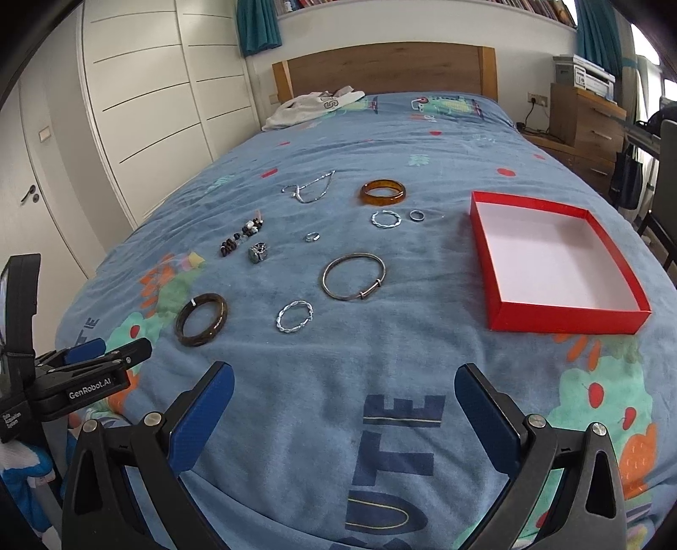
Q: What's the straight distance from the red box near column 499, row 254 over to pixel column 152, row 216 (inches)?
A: The distance is about 36.3 inches.
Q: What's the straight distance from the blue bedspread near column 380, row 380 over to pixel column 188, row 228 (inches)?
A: The distance is about 18.0 inches.
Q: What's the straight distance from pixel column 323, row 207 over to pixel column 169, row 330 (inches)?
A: The distance is about 11.3 inches.
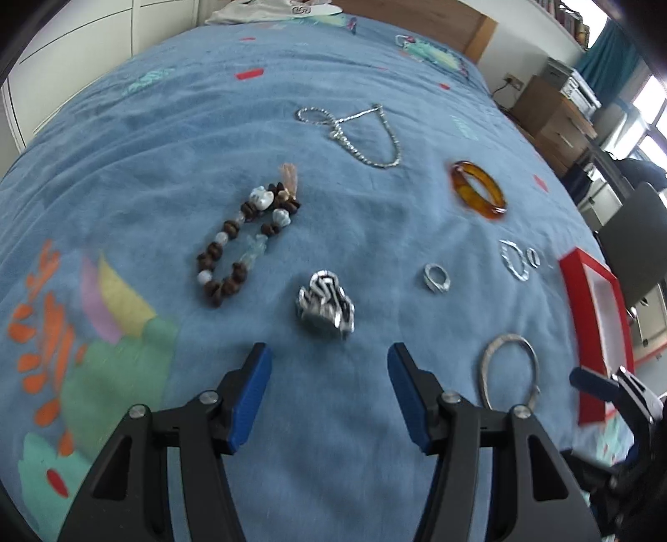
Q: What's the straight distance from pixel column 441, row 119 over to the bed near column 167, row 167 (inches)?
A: The distance is about 15.0 inches.
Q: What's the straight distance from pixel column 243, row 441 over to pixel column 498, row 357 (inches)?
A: The distance is about 6.6 inches.
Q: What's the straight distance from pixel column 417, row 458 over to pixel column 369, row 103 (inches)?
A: The distance is about 13.9 inches.
